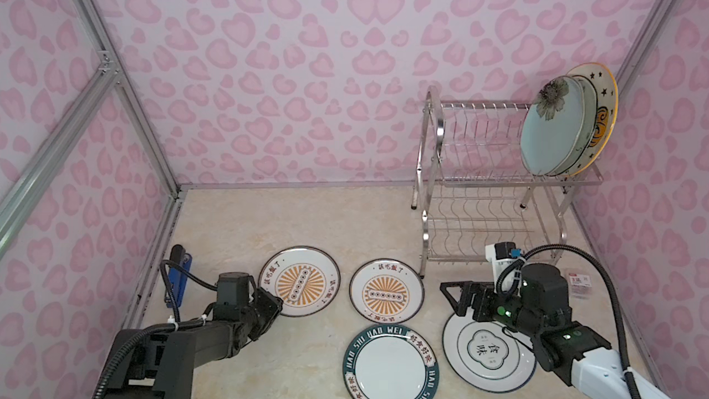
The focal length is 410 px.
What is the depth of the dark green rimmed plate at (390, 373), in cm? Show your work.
True span ~ 20.0 cm
Endpoints: (342, 373), (438, 373)
Span in the image = 438 - 342 = 96 px
Depth = focal length * true span / span in the image = 410 * 20.0 / 96 = 85.4 cm
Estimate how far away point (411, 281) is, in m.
1.02
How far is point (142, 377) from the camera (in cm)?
51.1
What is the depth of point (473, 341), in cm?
91.6
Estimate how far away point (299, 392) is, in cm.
85.6
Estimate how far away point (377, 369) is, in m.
0.88
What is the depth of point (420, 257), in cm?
97.8
